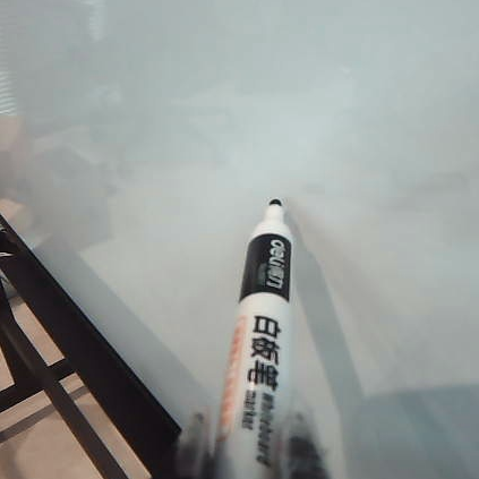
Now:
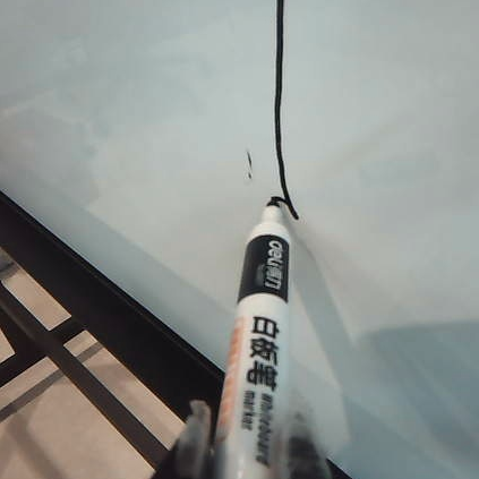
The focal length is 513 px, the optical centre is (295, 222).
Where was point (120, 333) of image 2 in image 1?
[127, 410]
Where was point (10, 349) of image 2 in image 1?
[10, 378]
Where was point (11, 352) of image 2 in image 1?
[11, 382]
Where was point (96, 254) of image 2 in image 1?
[116, 336]
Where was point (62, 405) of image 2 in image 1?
[51, 440]
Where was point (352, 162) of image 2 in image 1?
[316, 357]
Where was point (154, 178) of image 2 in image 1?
[176, 306]
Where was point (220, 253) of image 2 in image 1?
[219, 374]
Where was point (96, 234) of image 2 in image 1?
[119, 323]
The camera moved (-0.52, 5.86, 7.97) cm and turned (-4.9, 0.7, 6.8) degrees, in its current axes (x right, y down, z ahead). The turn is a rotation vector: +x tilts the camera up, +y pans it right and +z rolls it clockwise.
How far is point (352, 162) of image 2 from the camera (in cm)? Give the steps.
In image 1: (316, 357)
Lens distortion: small
Without the rotation = (316, 357) rotated by (4.9, -0.7, -6.8) degrees = (322, 308)
Parallax in y = 308 − 162 = 146 px
Pixels from centre = 308 − 222 = 86 px
Depth = (focal length × move down − pixels from centre × move ahead) / parallax = (513 × 5.86 − 86 × 7.97) / 146 = (3006.18 − 685.42) / 146 = 2320.76 / 146 = 15.9 cm
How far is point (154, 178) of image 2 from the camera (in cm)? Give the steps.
In image 1: (176, 306)
Lens distortion: small
Without the rotation = (176, 306) rotated by (4.9, -0.7, -6.8) degrees = (179, 275)
Parallax in y = 275 − 178 = 97 px
Pixels from centre = 275 − 222 = 53 px
Depth = (focal length × move down − pixels from centre × move ahead) / parallax = (513 × 5.86 − 53 × 7.97) / 97 = (3006.18 − 422.41) / 97 = 2583.77 / 97 = 26.6 cm
